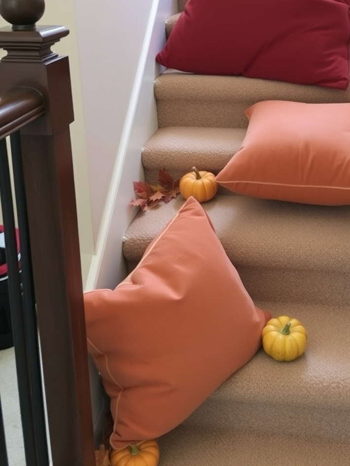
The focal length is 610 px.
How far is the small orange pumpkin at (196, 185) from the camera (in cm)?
192.6
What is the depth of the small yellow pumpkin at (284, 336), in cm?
156.0
